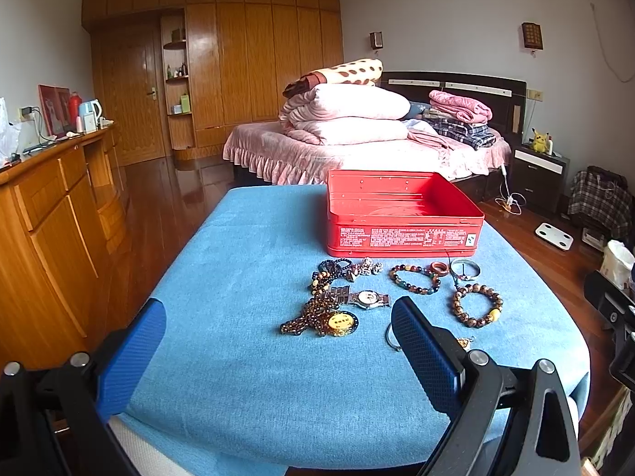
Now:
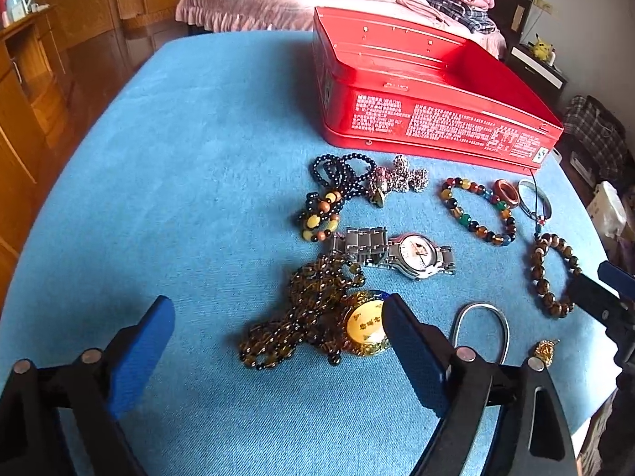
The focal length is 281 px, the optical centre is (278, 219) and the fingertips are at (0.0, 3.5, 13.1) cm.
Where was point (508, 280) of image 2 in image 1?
[430, 310]
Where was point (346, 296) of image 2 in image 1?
[329, 312]
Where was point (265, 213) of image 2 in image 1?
[295, 285]
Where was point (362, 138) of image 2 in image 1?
[346, 250]
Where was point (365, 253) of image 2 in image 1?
[339, 296]
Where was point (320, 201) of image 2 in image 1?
[318, 274]
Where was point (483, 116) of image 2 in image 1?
[415, 227]
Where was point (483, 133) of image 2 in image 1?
[418, 237]
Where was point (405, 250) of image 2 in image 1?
[361, 296]
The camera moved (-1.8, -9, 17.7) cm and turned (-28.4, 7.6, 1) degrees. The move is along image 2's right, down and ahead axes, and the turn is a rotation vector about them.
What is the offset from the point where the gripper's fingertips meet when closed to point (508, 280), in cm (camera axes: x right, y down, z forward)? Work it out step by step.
Same point in image 1: (430, 310)
Lens distortion: too large to triangulate
Depth by eye ≈ 13.9 cm
Right of the camera ≈ 15.6 cm
Down from the camera ≈ 4.2 cm
From the fingertips = (right, down, depth) - fingertips = (15.6, 4.2, 13.9) - (0.0, 3.5, 13.1) = (15.6, 0.7, 0.8) cm
Would the fingertips close on that exact spot? no
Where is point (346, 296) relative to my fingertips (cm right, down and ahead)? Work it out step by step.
Same point in image 1: (329, 312)
Lens distortion: small
Without the rotation = (329, 312) rotated by (28.4, -7.6, -1) degrees = (290, 168)
Parallax in y = 168 - 296 = -128 px
Pixels from centre = 168 - 219 = -51 px
Depth = (focal length * move down - pixels from centre * move ahead) / parallax = (281 * (-9) - (-51) * 17.7) / (-128) = (-2529 - (-902.7)) / (-128) = -1626.3 / (-128) = 12.7 cm
Right of the camera ≈ 3.2 cm
Down from the camera ≈ 3.7 cm
From the fingertips = (right, down, depth) - fingertips = (3.2, 3.7, 12.7) - (0.0, 3.5, 13.1) = (3.2, 0.2, -0.4) cm
Would the fingertips close on that exact spot? maybe
